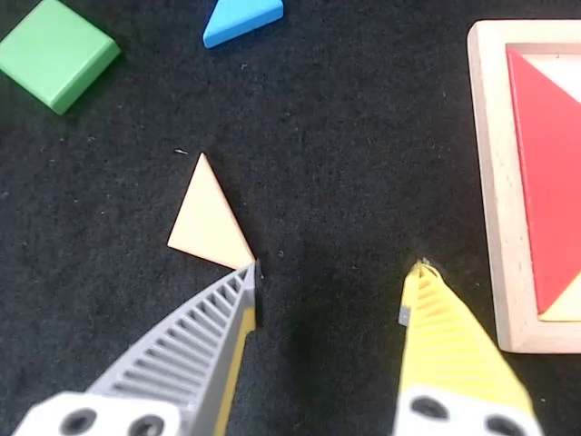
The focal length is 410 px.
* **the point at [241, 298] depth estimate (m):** 0.109
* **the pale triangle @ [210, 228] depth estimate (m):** 0.141
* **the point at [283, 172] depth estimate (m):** 0.153
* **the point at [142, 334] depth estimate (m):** 0.142
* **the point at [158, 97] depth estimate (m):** 0.160
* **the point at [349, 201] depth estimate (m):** 0.150
